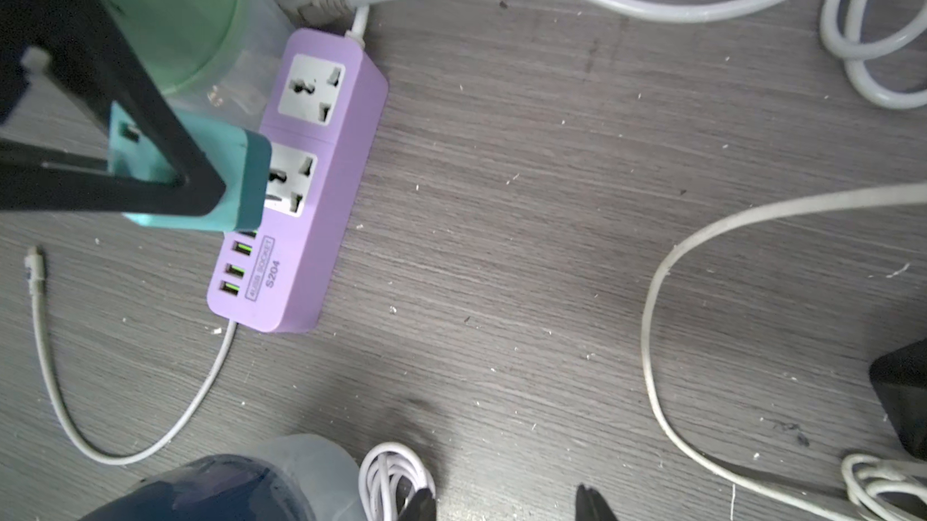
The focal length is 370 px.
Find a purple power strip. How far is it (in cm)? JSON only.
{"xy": [272, 265], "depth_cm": 20.4}
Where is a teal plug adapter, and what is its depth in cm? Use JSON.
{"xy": [235, 148], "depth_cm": 14.6}
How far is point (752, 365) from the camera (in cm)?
19.3
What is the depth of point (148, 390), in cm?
24.9
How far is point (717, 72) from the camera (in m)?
0.21
